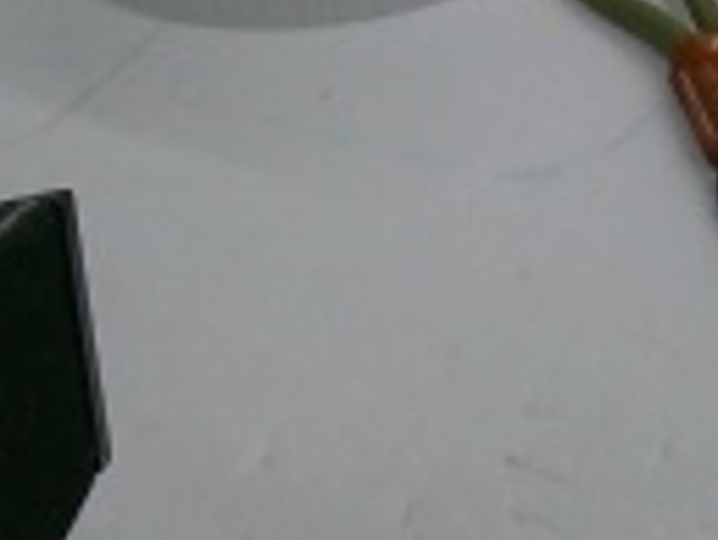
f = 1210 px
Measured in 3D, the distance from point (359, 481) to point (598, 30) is 13.2 centimeters.
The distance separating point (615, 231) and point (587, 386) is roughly 3.9 centimeters.
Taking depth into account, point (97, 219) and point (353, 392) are 7.8 centimeters apart.
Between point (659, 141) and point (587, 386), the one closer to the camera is point (587, 386).
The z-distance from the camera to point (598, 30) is 28.6 centimeters.
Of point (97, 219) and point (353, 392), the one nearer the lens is point (353, 392).
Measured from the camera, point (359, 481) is 21.4 centimeters away.
